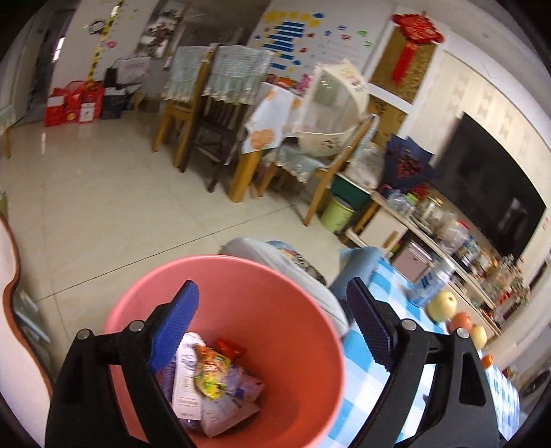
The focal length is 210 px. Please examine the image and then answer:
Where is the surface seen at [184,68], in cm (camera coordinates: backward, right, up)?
(-104.7, -59.2, 105.9)

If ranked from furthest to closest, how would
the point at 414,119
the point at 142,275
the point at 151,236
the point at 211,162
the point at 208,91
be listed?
the point at 211,162
the point at 414,119
the point at 208,91
the point at 151,236
the point at 142,275

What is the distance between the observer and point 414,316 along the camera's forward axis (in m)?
0.36

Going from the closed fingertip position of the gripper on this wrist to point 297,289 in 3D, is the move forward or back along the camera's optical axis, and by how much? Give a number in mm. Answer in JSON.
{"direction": "forward", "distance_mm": 95}

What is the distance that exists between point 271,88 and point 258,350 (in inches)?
45.28

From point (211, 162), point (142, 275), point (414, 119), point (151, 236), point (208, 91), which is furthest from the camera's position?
point (211, 162)

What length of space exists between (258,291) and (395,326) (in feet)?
0.61

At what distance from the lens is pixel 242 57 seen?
872mm

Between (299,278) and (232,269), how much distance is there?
0.12 metres

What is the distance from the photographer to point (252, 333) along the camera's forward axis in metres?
0.25

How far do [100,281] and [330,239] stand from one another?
1428 millimetres

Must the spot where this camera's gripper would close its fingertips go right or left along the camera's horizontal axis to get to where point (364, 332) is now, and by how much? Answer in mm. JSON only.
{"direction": "right", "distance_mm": 44}

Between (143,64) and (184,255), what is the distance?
2633 mm

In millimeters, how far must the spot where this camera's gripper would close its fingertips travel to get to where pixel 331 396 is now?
132

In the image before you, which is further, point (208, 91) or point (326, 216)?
point (326, 216)

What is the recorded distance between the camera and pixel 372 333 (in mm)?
76

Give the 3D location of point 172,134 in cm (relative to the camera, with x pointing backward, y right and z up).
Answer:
(-167.8, -93.1, 83.7)

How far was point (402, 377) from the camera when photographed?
0.138 ft

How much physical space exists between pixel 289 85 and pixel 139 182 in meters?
1.21

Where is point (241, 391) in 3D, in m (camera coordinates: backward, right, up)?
(-0.215, -0.041, -0.222)

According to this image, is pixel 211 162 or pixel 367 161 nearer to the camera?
pixel 367 161

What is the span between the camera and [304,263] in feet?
2.26

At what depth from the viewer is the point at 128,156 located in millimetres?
1282

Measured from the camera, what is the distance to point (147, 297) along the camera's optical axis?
159mm

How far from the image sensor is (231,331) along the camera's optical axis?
26.4 centimetres

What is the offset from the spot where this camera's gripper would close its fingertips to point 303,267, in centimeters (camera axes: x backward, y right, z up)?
(-53.8, 10.2, -10.1)

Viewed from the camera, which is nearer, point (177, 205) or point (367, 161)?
point (177, 205)
